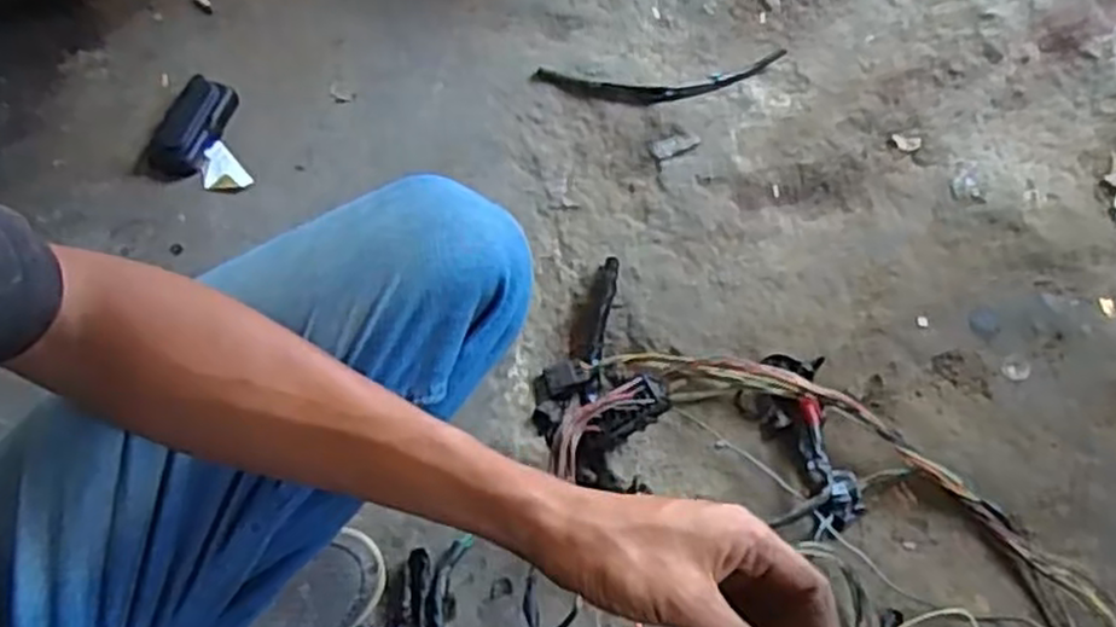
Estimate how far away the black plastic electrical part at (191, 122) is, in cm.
89.6
